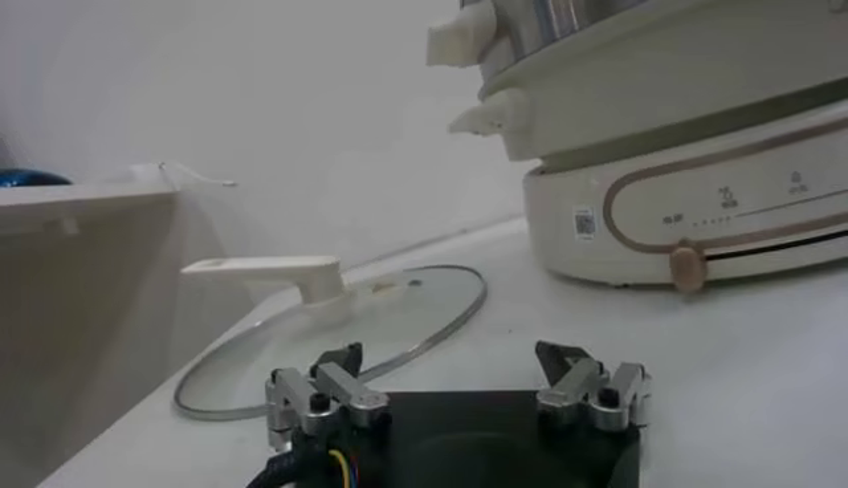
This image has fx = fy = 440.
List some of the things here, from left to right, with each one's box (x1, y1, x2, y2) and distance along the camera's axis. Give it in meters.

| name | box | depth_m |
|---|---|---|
| blue object | [0, 168, 72, 188] | 0.494 |
| glass pot lid | [174, 265, 486, 420] | 0.379 |
| white electric cooker | [428, 0, 848, 292] | 0.237 |

